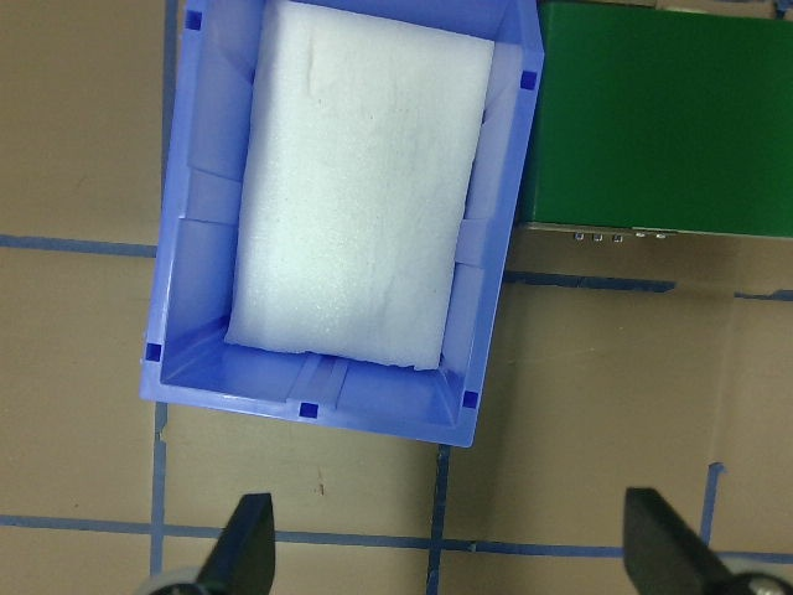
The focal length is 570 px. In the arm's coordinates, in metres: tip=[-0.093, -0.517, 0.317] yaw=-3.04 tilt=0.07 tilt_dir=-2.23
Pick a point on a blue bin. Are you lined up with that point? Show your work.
Blue bin: at (191, 368)
Where the gripper would land: (401, 349)
Gap right in the picture ≈ -0.140 m
Gap up in the picture ≈ 0.002 m
Picture right, in the arm's axes = (cos(yaw), sin(yaw)) = (cos(-3.04), sin(-3.04)) = (-0.995, -0.101)
Picture up, in the arm's axes = (-sin(yaw), cos(yaw)) = (0.101, -0.995)
Move = gap right × picture right + gap up × picture up = -0.140 × (-0.995, -0.101) + 0.002 × (0.101, -0.995) = (0.140, 0.012) m
Goal = tip + move = (-0.093, -0.517) + (0.140, 0.012) = (0.047, -0.505) m
Distance to move = √(0.140² + 0.012²) = 0.141 m
Lined up (within 0.02 m)? 0.141 ≥ 0.02, so no
